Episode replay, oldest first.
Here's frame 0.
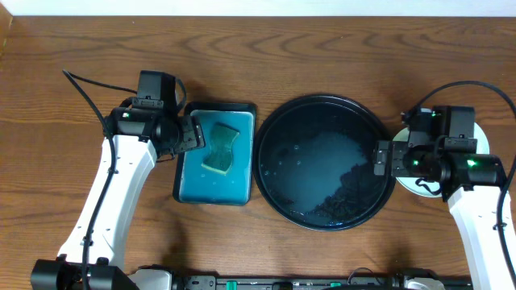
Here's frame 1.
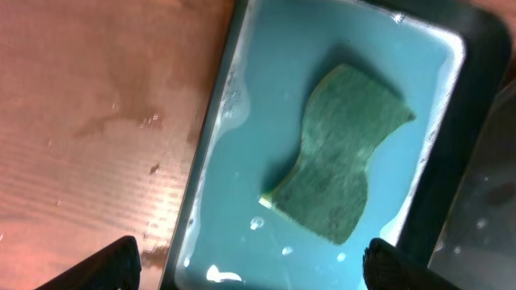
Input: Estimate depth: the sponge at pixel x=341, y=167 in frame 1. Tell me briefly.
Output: Roughly 212 millimetres from the viewpoint.
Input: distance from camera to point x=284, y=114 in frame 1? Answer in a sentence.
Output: It's roughly 226 millimetres from the lens.
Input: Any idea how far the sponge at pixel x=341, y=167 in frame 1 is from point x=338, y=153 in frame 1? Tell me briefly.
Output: Around 10 millimetres, point to point.
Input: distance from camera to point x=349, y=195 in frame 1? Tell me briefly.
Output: 215 millimetres, roughly.
